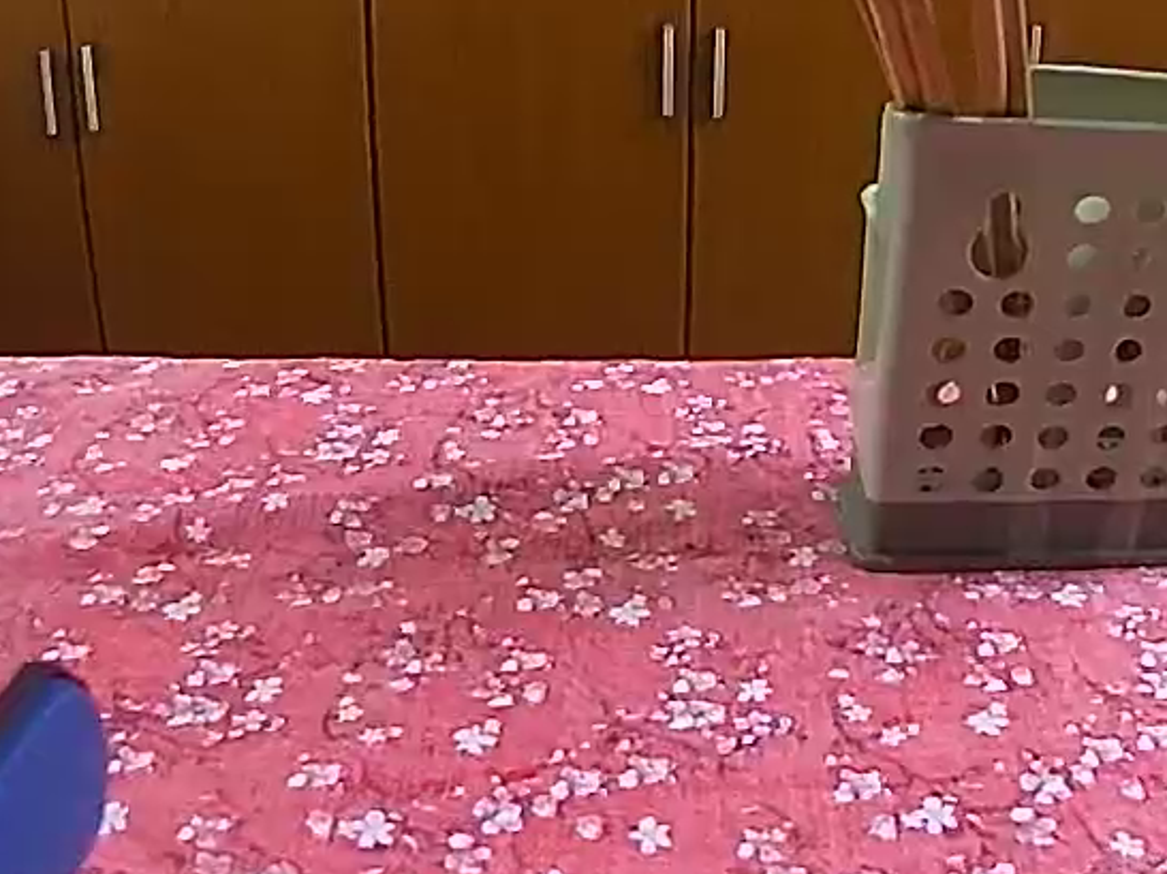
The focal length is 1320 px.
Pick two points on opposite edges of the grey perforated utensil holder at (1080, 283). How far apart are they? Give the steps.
Actual size ≈ 15.0 cm
Edges: (1063, 564), (1109, 70)
Size in the image = √((1109 - 1063)² + (564 - 70)²) = 496 px
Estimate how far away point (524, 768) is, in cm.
29.5
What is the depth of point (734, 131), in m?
1.496
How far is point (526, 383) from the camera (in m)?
0.490
